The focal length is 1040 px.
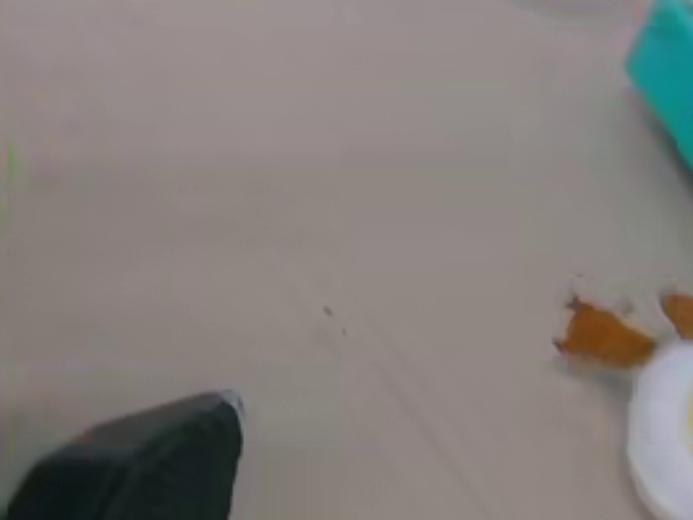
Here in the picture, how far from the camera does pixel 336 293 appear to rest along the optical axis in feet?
1.238

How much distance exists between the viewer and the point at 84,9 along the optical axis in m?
0.483

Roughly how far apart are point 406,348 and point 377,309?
0.79 inches

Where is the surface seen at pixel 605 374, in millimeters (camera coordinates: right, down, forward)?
(96, 43, 376)

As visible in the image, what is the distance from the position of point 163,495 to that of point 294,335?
0.906ft

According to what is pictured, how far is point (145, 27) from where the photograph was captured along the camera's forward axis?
0.482 m

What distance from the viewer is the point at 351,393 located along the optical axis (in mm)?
343

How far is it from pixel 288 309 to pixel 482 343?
0.071 metres

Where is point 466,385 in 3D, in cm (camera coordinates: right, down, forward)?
(4.2, 4.4, 35.8)

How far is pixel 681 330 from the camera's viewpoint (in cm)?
35.9

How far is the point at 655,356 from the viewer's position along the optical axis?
344mm

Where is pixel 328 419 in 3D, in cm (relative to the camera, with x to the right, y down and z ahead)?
(-0.5, 5.1, 33.3)

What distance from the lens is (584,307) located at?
359 millimetres

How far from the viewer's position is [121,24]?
479mm

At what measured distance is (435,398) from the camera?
0.349m
